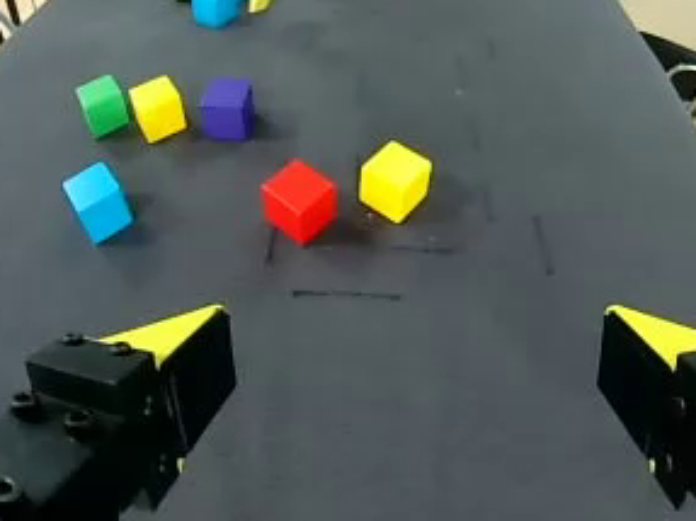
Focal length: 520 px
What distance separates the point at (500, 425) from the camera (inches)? approximately 9.3 inches
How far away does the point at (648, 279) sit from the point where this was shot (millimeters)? approximately 280 millimeters
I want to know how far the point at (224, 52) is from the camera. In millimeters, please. approximately 403 millimeters
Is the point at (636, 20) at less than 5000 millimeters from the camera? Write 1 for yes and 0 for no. 1
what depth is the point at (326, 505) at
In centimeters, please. approximately 21.7 centimeters
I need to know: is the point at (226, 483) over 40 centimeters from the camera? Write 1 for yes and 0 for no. 0
